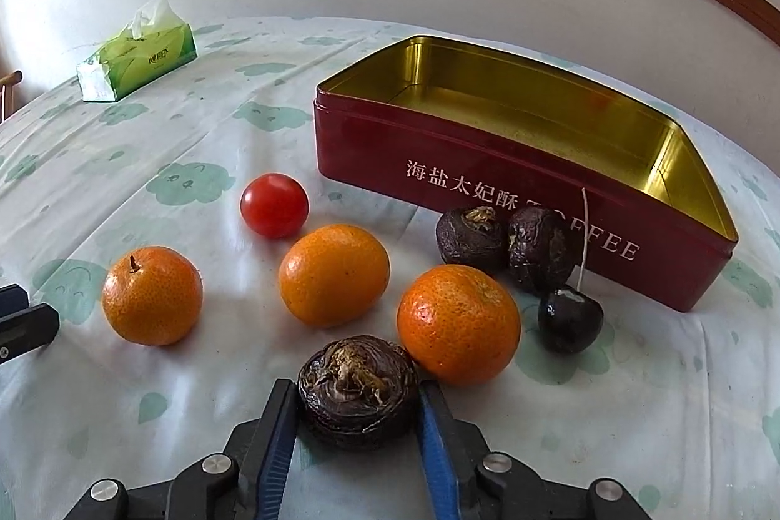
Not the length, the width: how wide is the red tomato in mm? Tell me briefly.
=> Roughly 32 mm.
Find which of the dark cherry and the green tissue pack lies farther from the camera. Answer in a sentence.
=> The green tissue pack is further.
